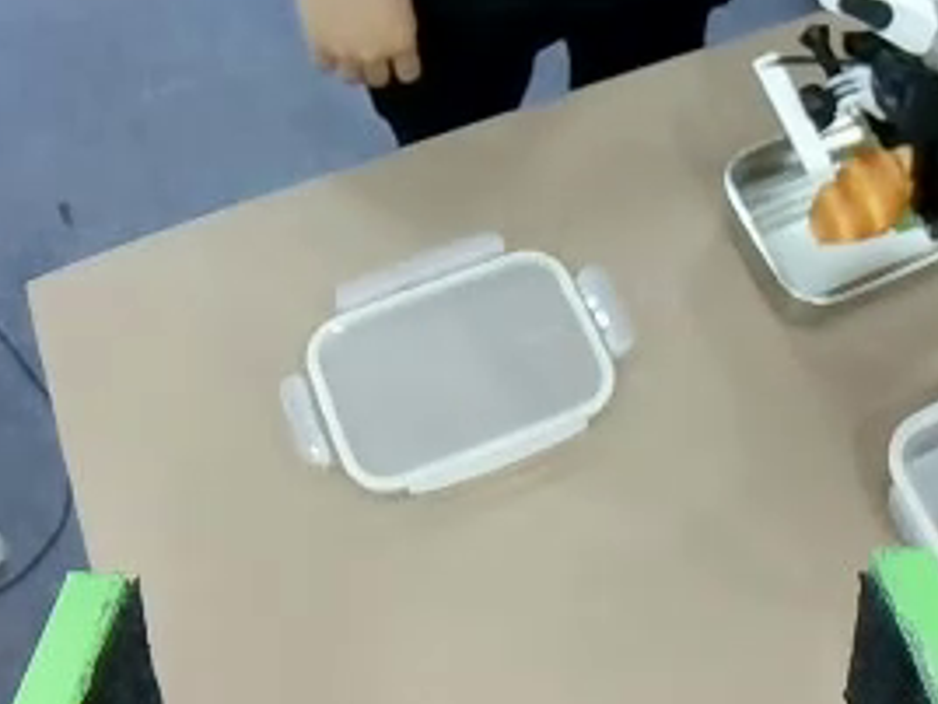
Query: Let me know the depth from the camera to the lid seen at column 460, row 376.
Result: Roughly 0.832 m.
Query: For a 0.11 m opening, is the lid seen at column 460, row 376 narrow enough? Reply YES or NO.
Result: NO.
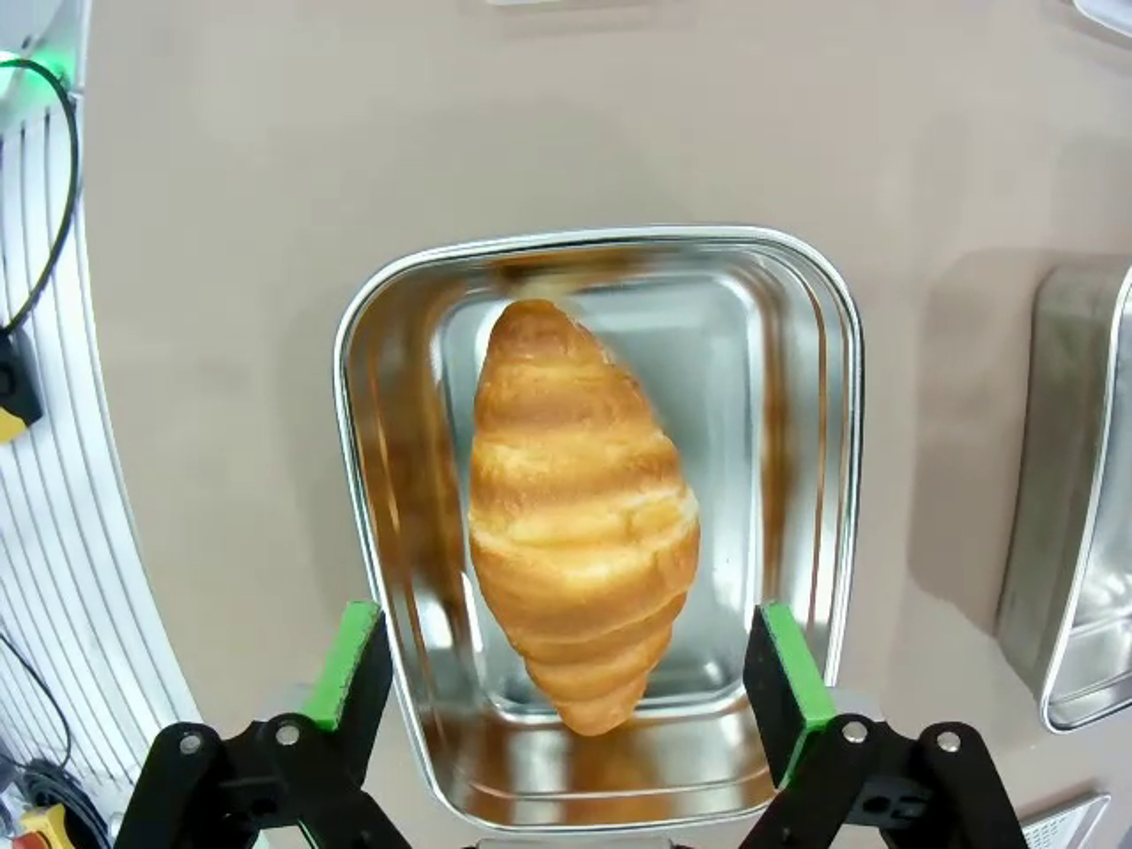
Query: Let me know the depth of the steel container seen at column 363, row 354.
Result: Roughly 0.155 m.
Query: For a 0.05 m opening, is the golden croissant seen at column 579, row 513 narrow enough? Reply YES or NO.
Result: NO.
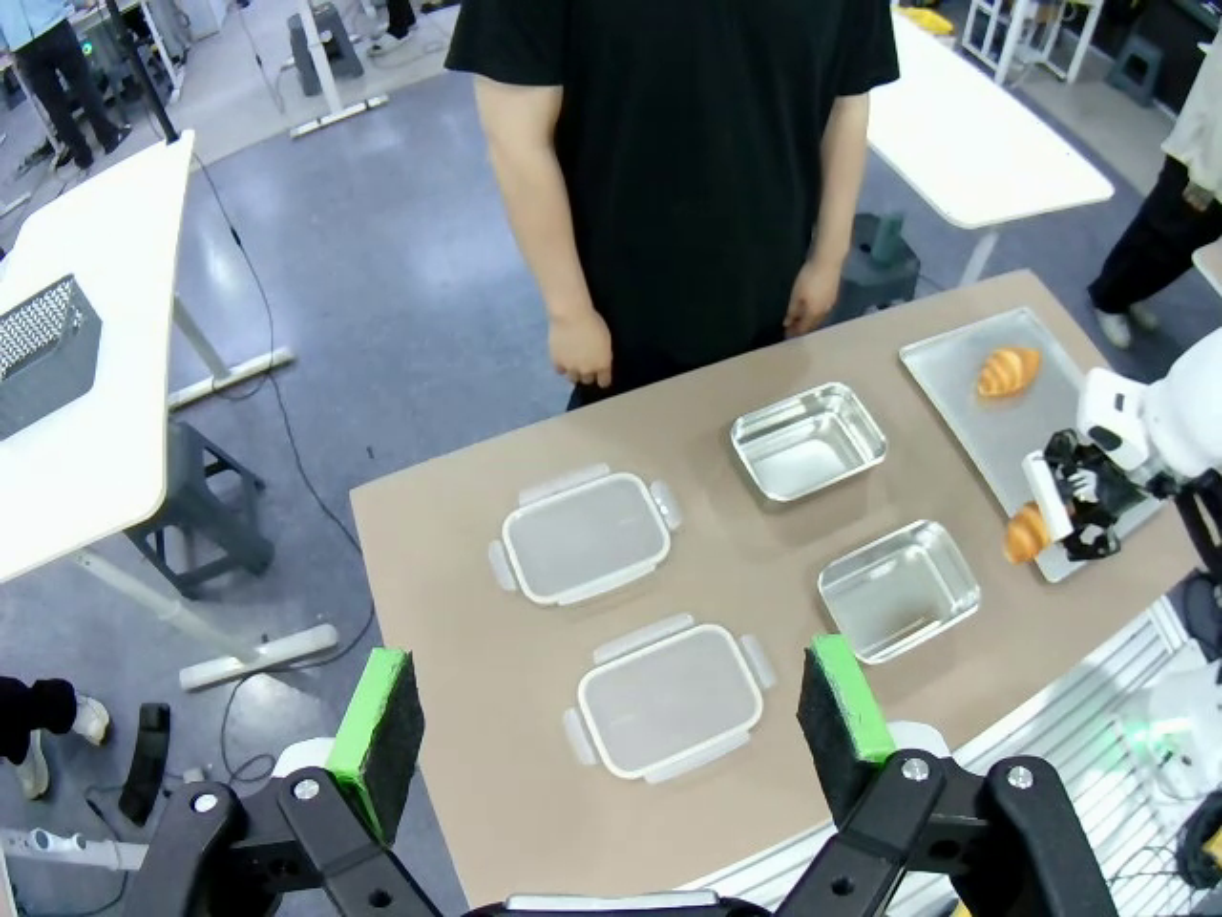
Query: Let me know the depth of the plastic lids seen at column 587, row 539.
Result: Roughly 0.831 m.
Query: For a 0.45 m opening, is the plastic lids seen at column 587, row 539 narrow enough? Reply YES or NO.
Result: YES.
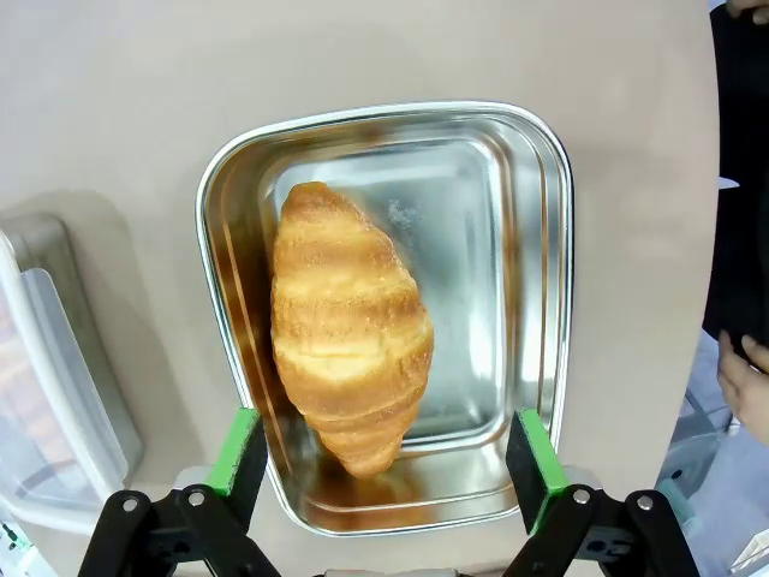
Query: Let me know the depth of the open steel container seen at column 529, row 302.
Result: Roughly 0.181 m.
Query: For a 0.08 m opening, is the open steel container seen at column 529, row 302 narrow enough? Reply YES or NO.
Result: NO.
